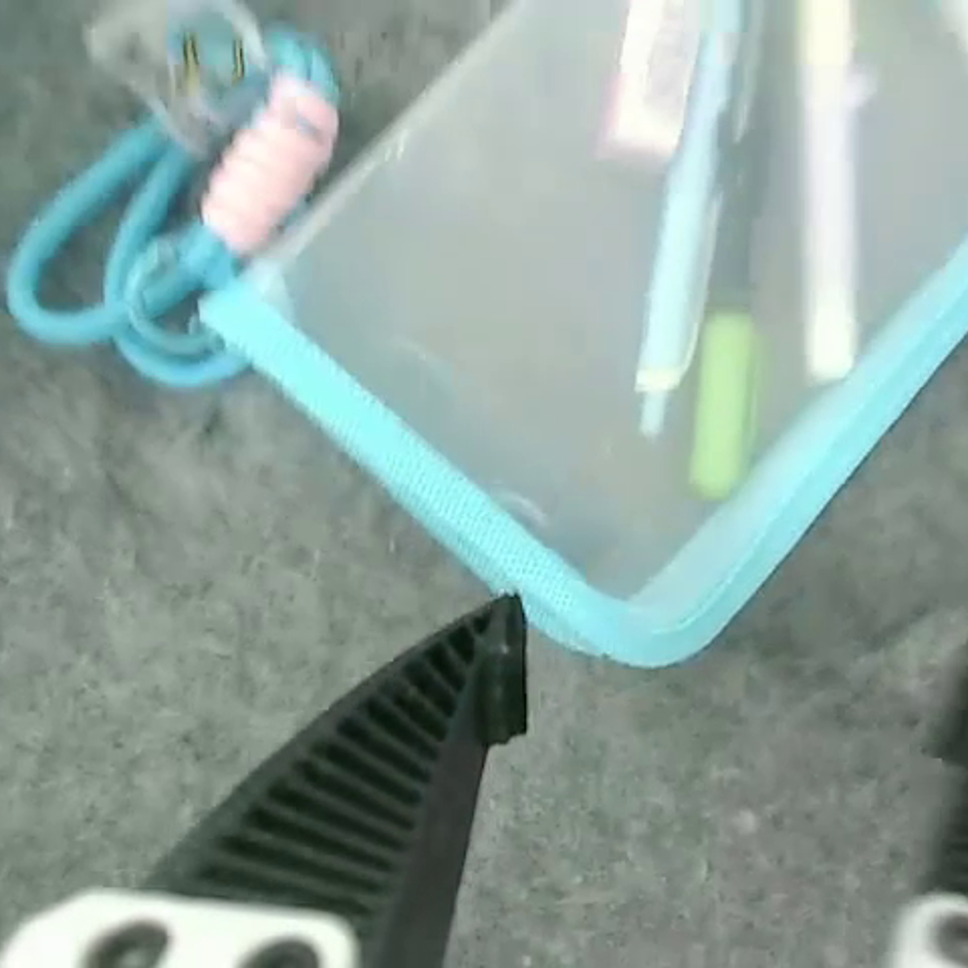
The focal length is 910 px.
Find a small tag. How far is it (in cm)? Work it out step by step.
Pixel: (660, 39)
Opposite edges: (619, 69), (690, 83)
Size in the image = √((690 − 619)² + (83 − 69)²) = 72 px
Physical size ≈ 1.8 cm
Distance = focal length × physical size ÷ size in the image = 910 × 1.8 ÷ 72 = 22.8 cm
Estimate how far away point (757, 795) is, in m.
0.22
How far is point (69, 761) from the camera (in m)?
0.20
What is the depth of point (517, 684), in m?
0.12
